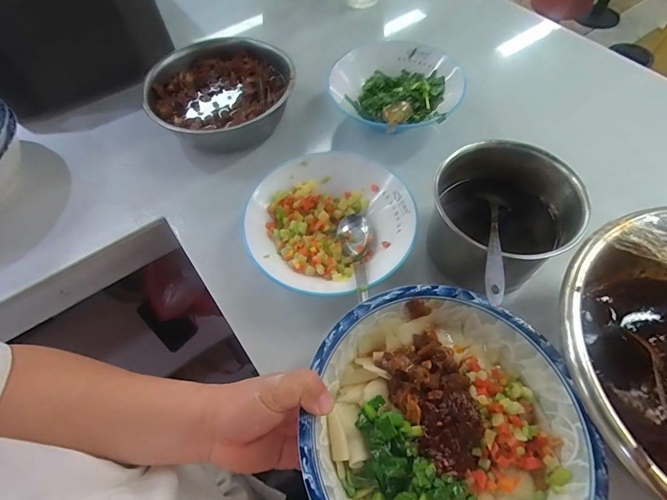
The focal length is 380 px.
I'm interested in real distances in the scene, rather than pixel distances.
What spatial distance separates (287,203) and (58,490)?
32.4 centimetres

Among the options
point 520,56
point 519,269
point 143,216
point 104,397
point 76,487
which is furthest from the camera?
point 520,56

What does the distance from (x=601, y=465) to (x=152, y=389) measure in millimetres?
356

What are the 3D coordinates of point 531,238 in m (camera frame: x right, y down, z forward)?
(0.228, -0.013, 0.435)

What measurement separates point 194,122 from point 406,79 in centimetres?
33.3

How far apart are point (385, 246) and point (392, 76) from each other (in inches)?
12.82

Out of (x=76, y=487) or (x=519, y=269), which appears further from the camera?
(x=519, y=269)

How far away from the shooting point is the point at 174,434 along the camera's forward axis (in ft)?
1.002

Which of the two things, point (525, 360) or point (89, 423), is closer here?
point (89, 423)

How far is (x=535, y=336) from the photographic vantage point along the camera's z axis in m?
0.332

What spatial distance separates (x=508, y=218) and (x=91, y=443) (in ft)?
1.541

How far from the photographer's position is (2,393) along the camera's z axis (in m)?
0.299

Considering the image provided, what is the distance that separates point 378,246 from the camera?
44.5 cm

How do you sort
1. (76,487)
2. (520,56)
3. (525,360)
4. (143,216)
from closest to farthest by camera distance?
(76,487) < (525,360) < (143,216) < (520,56)

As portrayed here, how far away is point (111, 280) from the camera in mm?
573

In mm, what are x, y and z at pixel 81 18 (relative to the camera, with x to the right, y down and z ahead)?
(-343, -315, 513)

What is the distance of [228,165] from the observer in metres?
0.562

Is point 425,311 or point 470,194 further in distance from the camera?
point 470,194

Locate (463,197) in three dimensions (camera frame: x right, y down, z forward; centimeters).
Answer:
(16.1, -6.5, 46.7)

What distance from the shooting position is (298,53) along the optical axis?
83.0 cm

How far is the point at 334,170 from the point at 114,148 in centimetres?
36.0

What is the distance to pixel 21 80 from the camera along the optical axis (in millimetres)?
597

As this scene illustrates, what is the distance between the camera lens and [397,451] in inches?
11.87
